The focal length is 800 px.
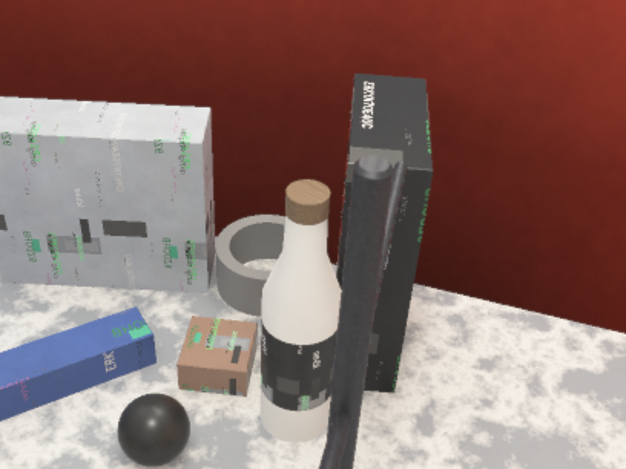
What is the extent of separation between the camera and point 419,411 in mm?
691

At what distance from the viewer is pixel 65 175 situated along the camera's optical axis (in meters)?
0.713

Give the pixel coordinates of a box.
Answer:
(36, 374)

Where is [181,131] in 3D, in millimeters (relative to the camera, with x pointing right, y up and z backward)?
(-115, 91, -704)

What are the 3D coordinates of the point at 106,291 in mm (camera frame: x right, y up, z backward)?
(-204, -57, -791)

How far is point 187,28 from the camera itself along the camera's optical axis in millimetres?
1054

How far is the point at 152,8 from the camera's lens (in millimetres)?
1053

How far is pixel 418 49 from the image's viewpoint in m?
0.976

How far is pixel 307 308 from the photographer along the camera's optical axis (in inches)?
22.46

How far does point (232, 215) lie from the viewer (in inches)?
47.99

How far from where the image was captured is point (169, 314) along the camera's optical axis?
76.9 centimetres
